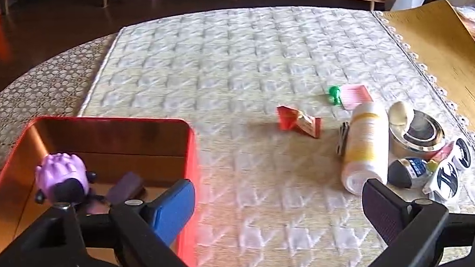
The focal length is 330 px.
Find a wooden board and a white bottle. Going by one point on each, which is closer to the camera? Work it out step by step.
Wooden board: pixel (433, 29), depth ≈ 64.2 cm
White bottle: pixel (367, 142), depth ≈ 32.0 cm
Comparison: 32.0 < 64.2
Closer: white bottle
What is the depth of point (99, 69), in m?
0.454
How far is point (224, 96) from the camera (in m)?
0.426
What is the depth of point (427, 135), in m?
0.369
